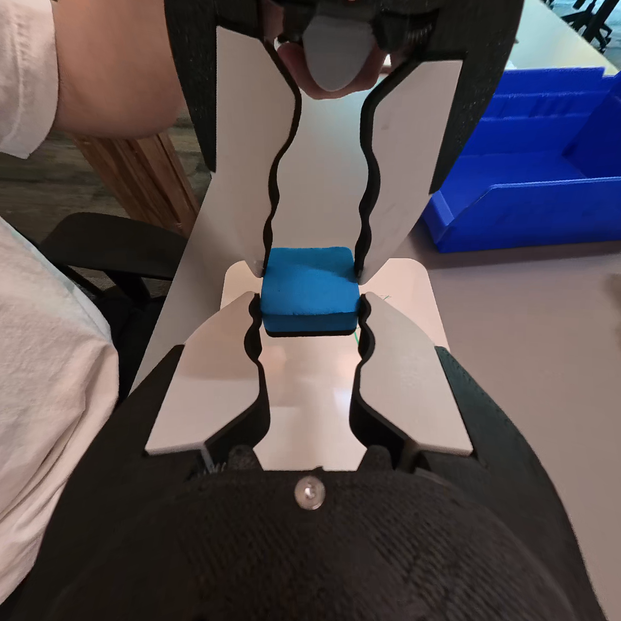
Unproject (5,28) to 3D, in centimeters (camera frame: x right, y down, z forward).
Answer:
(-22.2, -20.5, 18.9)

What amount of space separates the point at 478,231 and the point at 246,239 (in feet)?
0.88

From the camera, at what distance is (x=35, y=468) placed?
242 millimetres

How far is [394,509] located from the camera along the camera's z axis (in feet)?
0.16

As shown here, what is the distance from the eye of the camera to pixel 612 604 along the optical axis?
17.7 centimetres

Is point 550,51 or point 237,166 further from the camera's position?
point 550,51

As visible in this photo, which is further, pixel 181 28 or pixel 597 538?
pixel 597 538

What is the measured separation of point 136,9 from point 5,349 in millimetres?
284

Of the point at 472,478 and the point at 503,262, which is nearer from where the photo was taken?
the point at 472,478

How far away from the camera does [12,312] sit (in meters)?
0.23

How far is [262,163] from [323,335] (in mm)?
84

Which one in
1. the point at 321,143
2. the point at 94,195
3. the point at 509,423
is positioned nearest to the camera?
the point at 509,423

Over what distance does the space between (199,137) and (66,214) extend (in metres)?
1.91

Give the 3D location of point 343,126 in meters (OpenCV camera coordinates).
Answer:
(0.056, -0.316, 0.449)

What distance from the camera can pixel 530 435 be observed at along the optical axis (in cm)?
22.5

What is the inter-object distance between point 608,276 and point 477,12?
38.2 centimetres

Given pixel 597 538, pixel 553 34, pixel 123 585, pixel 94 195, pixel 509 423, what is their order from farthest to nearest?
pixel 94 195 > pixel 553 34 > pixel 597 538 > pixel 509 423 > pixel 123 585

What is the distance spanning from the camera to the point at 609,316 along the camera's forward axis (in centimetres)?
28.2

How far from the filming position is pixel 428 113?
8.8 centimetres

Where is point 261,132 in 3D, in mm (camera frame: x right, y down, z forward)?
(-17, -63, 92)

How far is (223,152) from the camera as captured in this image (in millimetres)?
96

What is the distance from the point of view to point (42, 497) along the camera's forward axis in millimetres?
238

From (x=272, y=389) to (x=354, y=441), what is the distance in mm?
82
